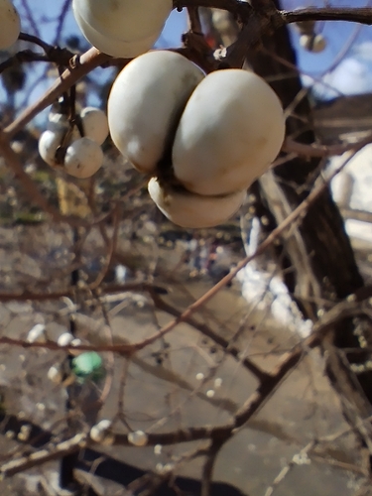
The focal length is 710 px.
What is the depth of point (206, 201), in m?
0.051
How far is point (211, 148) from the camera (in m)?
0.049
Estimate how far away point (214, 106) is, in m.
0.049
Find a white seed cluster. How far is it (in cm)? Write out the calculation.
Pixel: (194, 134)
Endpoints: (123, 70), (250, 184)
Size in pixels = sqrt((250 - 123)^2 + (184 - 70)^2) = 171 px
True size: about 1.2 cm
Distance from the camera = focal length * true size / size in pixels = 710 * 1.2 / 171 = 5.0 cm
